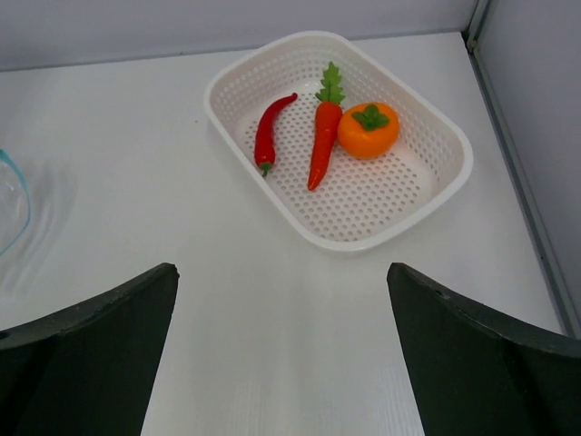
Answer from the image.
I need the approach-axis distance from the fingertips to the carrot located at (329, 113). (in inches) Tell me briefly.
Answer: About 14.7 inches.
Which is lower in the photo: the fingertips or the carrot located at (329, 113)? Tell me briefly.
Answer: The fingertips are lower in the photo.
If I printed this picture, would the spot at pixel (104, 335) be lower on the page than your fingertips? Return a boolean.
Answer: True.
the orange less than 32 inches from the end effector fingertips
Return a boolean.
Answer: True
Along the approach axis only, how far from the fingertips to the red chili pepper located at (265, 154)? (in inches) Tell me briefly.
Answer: 12.6 inches along the approach axis.
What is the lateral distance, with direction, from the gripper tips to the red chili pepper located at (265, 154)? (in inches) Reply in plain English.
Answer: For the red chili pepper located at (265, 154): 1.2 inches to the left.
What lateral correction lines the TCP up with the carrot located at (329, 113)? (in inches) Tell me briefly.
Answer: Maybe 2.5 inches to the right.
